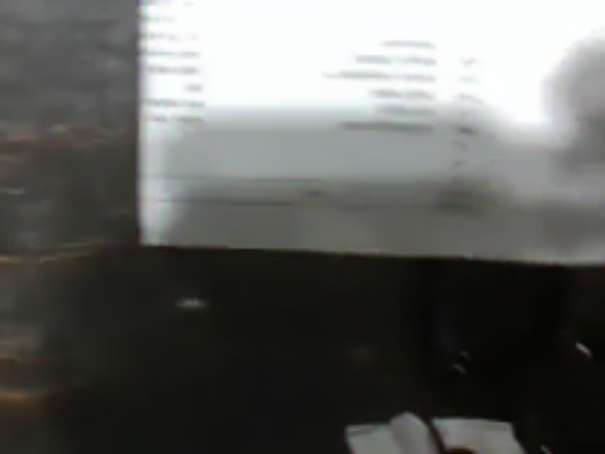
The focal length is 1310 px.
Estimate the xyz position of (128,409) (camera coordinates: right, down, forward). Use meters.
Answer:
(-0.058, 0.061, 0.435)

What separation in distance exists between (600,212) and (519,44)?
0.060 meters

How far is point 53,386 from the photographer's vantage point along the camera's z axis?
0.431m

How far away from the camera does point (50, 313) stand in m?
0.425

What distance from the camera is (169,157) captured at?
41.6 centimetres

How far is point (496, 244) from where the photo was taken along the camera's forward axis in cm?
42.9

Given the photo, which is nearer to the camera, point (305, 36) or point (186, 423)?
point (305, 36)

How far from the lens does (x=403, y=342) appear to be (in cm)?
43.9

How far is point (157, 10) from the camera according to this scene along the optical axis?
1.327ft

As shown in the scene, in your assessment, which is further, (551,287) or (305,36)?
(551,287)

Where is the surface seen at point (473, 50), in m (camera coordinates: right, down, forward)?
(0.053, -0.056, 0.414)

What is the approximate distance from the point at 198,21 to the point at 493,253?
0.121 meters

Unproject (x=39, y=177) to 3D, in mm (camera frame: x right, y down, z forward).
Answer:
(-84, -16, 414)

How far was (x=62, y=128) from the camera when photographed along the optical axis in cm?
41.1

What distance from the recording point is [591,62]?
0.417m

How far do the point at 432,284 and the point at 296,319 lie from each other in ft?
0.150

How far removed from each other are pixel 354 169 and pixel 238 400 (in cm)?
8.7

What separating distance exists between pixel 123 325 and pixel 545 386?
0.141 m

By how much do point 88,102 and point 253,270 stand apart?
0.077 meters

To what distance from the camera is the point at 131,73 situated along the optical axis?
1.341 feet
